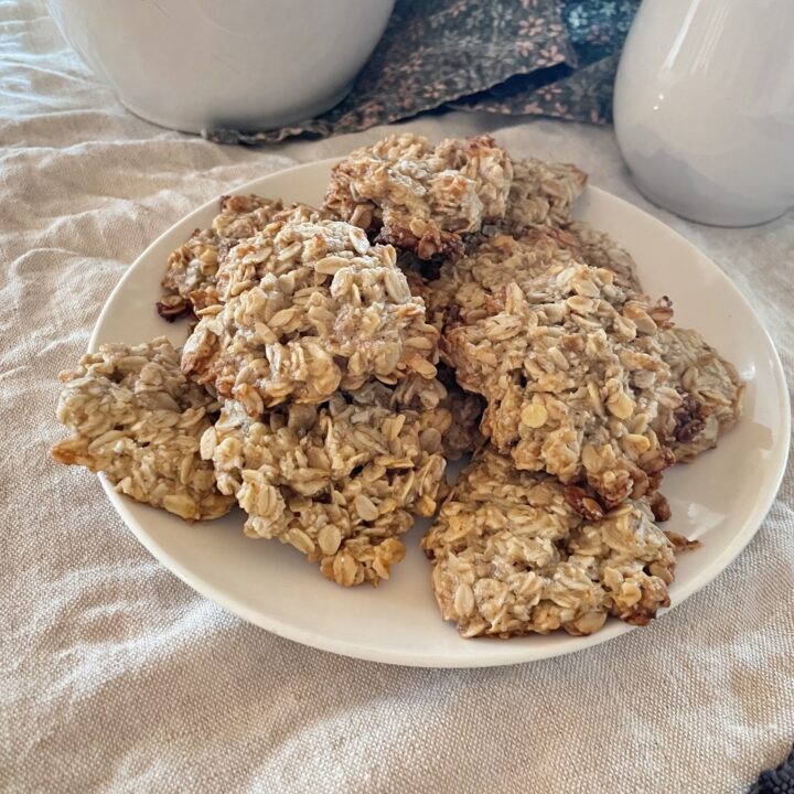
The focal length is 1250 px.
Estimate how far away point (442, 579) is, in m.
0.365
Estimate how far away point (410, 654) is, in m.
0.351
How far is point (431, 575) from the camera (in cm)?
37.6
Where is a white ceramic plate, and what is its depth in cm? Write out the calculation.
Position in the image: (410, 597)
Opposite edges: (135, 530), (785, 404)
Apparent size = √((785 − 135)² + (530 − 404)²) = 662 px
Actual size ≈ 20.5 cm
Depth = focal length × actual size ÷ apparent size = 1250 × 20.5 ÷ 662 = 38.7 cm
